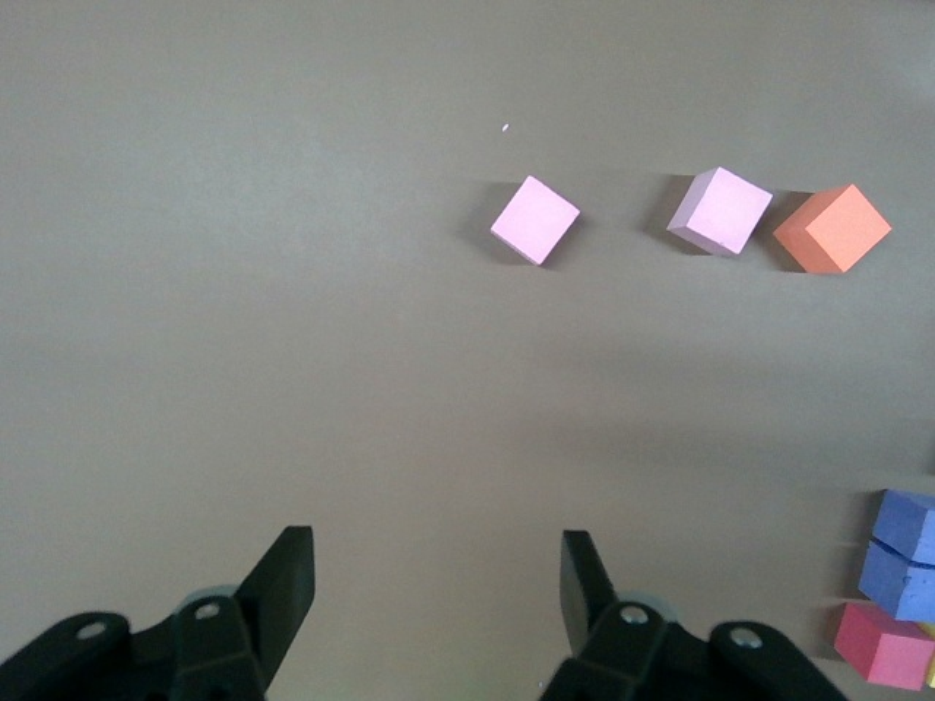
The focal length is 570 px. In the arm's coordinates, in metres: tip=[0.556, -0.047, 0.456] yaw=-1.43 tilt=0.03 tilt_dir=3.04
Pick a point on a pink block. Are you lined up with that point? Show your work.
Pink block: pixel (536, 218)
Where the gripper would land: (466, 363)
Offset right in the image ~ 0.070 m
Offset up in the image ~ 0.148 m
Image right, in the arm's axes = (cos(yaw), sin(yaw)) = (cos(-1.43), sin(-1.43)) = (0.140, -0.990)
Image up, in the arm's axes = (-sin(yaw), cos(yaw)) = (0.990, 0.140)
Move = offset right * image right + offset up * image up = 0.070 * (0.140, -0.990) + 0.148 * (0.990, 0.140) = (0.156, -0.049) m
Goal = tip + move = (0.556, -0.047) + (0.156, -0.049) = (0.712, -0.096) m
Length of the move = sqrt(0.156**2 + (-0.049)**2) = 0.164 m
Lined up (within 0.02 m)? 0.164 >= 0.02, so no
